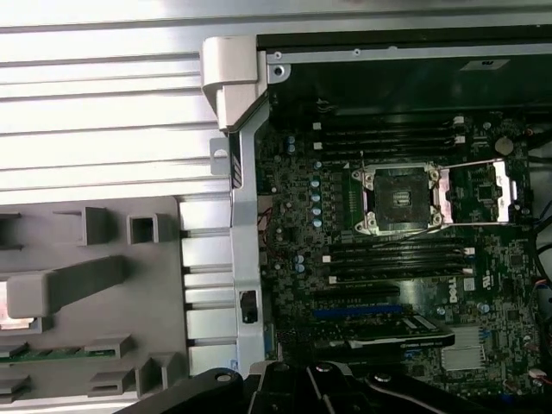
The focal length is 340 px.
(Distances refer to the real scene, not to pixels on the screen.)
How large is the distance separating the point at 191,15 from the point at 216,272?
29.2 cm

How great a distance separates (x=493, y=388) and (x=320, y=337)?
217 millimetres

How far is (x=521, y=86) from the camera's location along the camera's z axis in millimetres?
297

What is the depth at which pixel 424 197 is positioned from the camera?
1.176 ft

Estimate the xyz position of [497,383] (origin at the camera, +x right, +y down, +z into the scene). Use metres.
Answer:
(0.237, 0.184, 0.360)

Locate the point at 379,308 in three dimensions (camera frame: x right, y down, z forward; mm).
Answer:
(109, 101, 354)

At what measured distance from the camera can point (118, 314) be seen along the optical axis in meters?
0.367

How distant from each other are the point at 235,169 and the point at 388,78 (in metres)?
0.137

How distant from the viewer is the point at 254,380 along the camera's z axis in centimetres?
10.8

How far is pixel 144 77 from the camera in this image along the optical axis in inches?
15.04

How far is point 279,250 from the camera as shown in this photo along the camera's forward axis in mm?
356

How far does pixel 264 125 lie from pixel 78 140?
0.257 m

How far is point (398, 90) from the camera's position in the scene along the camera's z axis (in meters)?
0.291

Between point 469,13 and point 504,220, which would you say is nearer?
point 504,220

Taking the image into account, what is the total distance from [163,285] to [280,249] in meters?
0.134

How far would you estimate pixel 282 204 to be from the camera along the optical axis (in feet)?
1.171

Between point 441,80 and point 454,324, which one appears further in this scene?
point 454,324

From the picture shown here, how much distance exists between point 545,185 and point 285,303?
0.319m

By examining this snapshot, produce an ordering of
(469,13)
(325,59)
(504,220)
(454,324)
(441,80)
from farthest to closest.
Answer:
(469,13) > (454,324) > (504,220) > (441,80) > (325,59)

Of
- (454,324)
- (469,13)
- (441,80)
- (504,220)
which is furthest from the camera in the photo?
(469,13)

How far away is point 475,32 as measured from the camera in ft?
0.701

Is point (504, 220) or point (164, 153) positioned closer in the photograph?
point (504, 220)

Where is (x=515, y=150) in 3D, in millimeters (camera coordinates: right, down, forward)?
(260, -65, 366)
